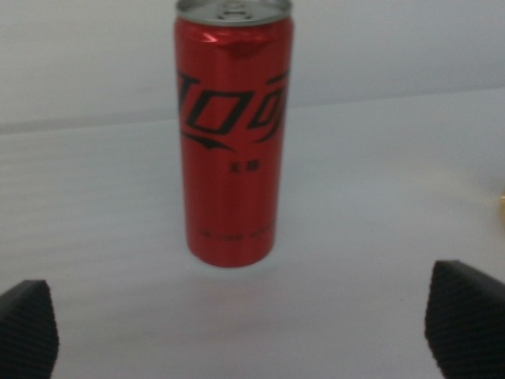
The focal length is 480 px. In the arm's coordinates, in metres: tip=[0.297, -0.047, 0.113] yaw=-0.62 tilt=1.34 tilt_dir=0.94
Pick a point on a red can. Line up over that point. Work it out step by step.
Red can: pixel (230, 137)
Going straight down, the gripper lands: below the image
Gap right in the image ≈ 0.002 m
Gap up in the image ≈ 0.117 m
Image right, in the arm's axes = (cos(yaw), sin(yaw)) = (cos(-0.62), sin(-0.62)) = (0.814, -0.581)
Image up, in the arm's axes = (-sin(yaw), cos(yaw)) = (0.581, 0.814)
Move = gap right × image right + gap up × image up = 0.002 × (0.814, -0.581) + 0.117 × (0.581, 0.814) = (0.070, 0.094) m
Goal = tip + move = (0.297, -0.047) + (0.070, 0.094) = (0.367, 0.047) m
Distance to move = √(0.070² + 0.094²) = 0.117 m
Lined up to begin with (within 0.02 m)? 0.117 ≥ 0.02, so no
